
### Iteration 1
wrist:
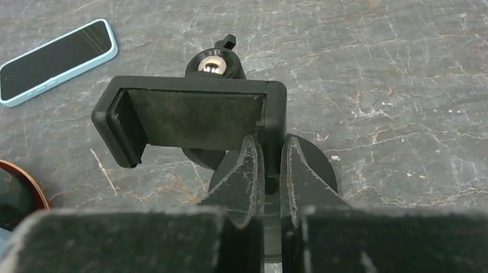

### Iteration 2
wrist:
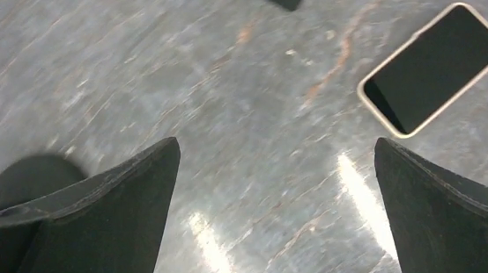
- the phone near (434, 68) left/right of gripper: right

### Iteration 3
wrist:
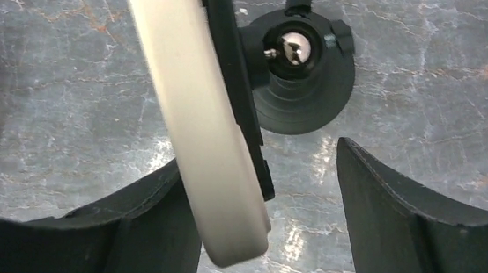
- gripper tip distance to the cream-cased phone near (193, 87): 8 cm

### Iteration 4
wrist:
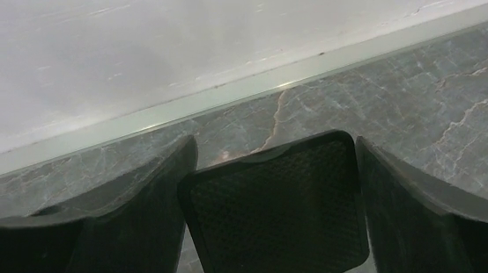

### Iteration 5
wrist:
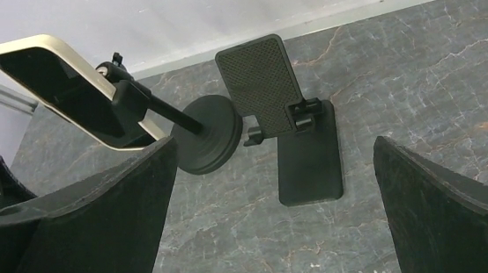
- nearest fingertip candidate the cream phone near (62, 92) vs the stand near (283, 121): the stand

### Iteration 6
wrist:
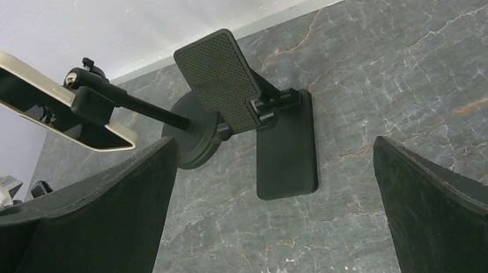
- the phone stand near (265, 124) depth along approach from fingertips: 10 cm
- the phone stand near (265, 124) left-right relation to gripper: left
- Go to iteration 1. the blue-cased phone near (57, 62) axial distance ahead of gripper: 24 cm
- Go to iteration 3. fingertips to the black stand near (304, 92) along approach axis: 12 cm
